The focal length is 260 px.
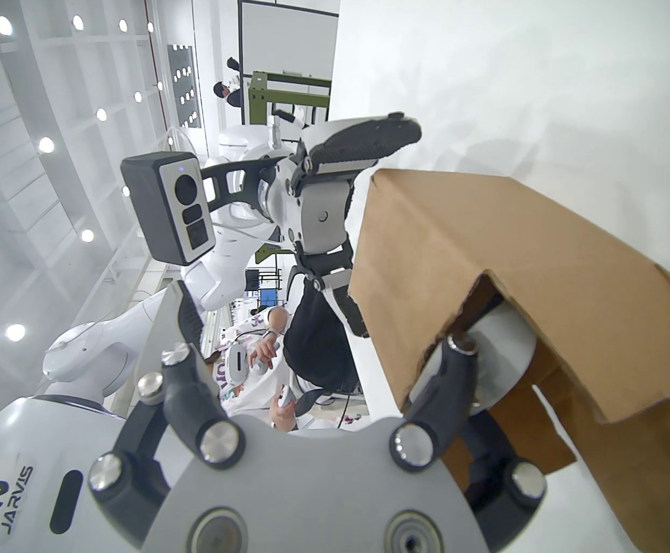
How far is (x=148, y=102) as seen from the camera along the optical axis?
5.16 metres

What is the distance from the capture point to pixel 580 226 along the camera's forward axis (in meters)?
0.10

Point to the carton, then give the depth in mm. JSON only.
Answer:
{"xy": [503, 249], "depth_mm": 81}

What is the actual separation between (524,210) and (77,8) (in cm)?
645.7

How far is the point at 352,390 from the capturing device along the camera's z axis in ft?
2.87

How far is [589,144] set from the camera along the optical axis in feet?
0.32

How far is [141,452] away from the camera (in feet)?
0.21

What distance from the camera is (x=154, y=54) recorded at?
487.1 centimetres

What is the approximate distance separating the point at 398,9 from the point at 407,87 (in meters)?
0.08

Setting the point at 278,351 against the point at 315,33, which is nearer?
the point at 278,351

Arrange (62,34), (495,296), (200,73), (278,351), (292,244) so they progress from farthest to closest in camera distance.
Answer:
(200,73)
(62,34)
(278,351)
(292,244)
(495,296)

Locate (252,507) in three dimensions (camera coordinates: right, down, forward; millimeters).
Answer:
(-17, 47, 52)

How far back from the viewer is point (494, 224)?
0.09 metres

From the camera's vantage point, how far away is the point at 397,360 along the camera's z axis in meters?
0.11

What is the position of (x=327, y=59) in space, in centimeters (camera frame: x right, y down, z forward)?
(-3.8, -113.7, 124.6)

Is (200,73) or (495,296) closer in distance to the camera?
(495,296)

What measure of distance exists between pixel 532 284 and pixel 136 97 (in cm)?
737.0

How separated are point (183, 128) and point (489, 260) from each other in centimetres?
748.1
